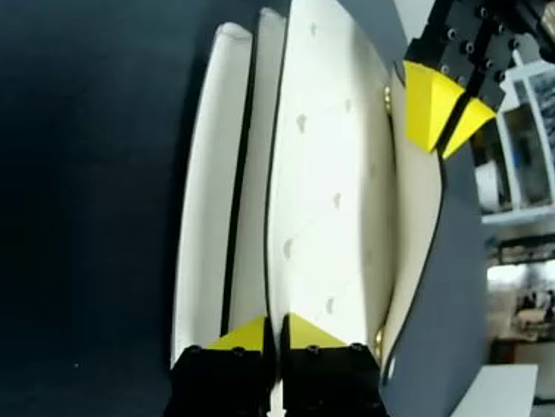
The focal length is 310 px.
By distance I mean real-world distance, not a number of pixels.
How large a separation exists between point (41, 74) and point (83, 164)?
50 mm

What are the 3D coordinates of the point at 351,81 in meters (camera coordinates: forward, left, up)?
(0.160, -0.041, 0.070)

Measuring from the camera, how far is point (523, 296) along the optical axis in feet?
9.00

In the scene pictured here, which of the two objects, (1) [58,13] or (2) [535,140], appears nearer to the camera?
(1) [58,13]

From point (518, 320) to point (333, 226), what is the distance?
4133mm

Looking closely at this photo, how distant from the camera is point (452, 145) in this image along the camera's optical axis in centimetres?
14.5

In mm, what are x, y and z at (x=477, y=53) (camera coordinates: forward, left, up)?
(125, -106, 80)

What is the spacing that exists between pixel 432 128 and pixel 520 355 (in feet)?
13.89

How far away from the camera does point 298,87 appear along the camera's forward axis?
0.420ft

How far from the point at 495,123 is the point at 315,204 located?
2922 millimetres

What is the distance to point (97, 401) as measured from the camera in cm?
10.3

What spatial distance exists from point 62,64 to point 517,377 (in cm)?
80.0

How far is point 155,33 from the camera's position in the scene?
0.15m

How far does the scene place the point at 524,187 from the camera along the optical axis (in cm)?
195.5

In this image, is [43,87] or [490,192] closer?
[43,87]

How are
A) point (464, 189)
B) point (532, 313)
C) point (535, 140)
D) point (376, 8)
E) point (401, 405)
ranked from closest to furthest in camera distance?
1. point (401, 405)
2. point (376, 8)
3. point (464, 189)
4. point (535, 140)
5. point (532, 313)

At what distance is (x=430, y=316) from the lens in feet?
1.09

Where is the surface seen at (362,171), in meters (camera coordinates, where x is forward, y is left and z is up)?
(0.160, -0.045, 0.019)

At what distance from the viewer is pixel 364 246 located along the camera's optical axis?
15.7cm

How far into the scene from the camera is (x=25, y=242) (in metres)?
0.10

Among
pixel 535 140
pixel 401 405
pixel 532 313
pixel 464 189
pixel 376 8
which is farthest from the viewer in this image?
pixel 532 313

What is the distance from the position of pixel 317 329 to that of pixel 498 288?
13.008 feet

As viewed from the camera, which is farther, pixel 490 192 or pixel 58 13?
pixel 490 192
